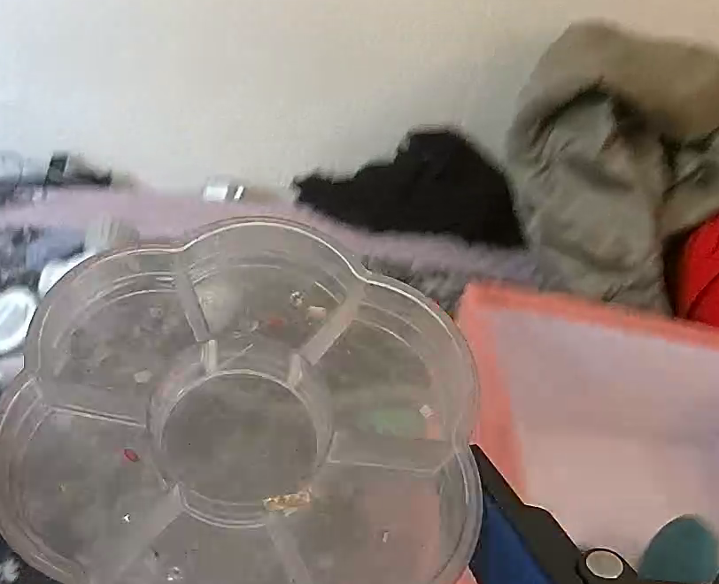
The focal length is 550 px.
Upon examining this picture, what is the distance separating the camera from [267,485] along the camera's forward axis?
0.090m

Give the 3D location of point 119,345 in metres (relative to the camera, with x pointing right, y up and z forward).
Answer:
(-0.045, -0.010, 0.096)

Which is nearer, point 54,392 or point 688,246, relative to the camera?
point 54,392

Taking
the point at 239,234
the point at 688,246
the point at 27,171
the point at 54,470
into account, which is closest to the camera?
the point at 54,470

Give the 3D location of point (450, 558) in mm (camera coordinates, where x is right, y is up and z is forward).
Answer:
(19, -49, 93)

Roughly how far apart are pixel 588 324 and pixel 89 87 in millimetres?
815

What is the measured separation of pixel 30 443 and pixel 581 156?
0.532 meters

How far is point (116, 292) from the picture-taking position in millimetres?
99

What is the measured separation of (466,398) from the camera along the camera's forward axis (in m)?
0.106

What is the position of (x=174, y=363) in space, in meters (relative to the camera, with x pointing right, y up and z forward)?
(-0.034, -0.013, 0.097)

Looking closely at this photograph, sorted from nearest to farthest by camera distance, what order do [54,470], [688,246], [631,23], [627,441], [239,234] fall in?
[54,470] → [239,234] → [627,441] → [688,246] → [631,23]

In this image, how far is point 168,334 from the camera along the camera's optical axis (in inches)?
3.90

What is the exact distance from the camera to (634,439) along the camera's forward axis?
46.9 centimetres

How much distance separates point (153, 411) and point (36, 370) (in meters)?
0.025

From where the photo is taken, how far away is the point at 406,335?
0.355ft

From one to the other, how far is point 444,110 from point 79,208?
58.4cm

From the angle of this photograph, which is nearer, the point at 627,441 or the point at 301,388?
the point at 301,388

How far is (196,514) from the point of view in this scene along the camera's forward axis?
8.6cm

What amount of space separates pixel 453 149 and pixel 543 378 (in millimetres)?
491

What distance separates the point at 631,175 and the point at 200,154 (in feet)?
2.162

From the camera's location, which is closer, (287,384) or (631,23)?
(287,384)

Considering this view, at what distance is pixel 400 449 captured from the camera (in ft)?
0.325

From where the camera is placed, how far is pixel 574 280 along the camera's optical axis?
1.686ft
